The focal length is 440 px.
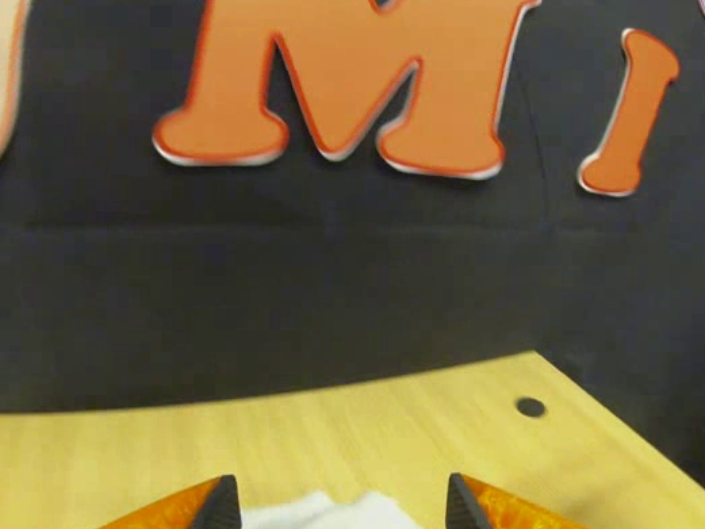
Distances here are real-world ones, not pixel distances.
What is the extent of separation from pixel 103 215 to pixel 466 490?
415mm

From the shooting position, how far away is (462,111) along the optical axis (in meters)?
0.420

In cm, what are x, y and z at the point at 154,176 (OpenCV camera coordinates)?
(-18.6, -9.9, 37.6)

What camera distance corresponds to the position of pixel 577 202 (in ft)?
1.749

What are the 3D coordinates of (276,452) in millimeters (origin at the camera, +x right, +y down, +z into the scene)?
(-102, 285, 524)

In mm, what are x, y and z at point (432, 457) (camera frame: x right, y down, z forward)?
(115, 305, 544)

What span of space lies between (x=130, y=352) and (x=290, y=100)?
39.3cm

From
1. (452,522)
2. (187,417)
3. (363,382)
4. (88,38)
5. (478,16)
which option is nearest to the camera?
(452,522)

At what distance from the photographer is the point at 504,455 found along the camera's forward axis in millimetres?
560

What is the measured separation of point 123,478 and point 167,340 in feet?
0.708

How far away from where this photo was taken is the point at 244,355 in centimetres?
55.4

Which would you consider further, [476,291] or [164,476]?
[476,291]

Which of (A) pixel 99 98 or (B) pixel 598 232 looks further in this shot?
(B) pixel 598 232

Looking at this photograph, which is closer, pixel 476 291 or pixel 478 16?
pixel 478 16

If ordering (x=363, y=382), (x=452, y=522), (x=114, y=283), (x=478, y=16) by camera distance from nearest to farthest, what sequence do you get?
(x=452, y=522) < (x=478, y=16) < (x=114, y=283) < (x=363, y=382)

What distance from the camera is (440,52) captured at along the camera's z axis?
37.5cm

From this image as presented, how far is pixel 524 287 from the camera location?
0.613 metres

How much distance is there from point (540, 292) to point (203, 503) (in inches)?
24.57

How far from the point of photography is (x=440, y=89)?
0.399 metres

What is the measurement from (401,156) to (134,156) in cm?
26.2

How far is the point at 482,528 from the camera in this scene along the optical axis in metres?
0.093

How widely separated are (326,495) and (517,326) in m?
0.425

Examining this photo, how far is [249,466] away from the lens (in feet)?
1.611
